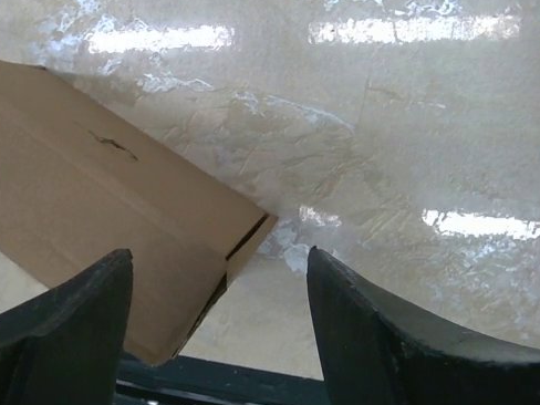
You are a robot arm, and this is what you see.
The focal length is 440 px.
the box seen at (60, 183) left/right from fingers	Left: 64 millimeters
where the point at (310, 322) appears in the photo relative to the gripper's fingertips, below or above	Below
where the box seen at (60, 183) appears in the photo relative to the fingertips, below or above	Above
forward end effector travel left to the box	37 millimeters
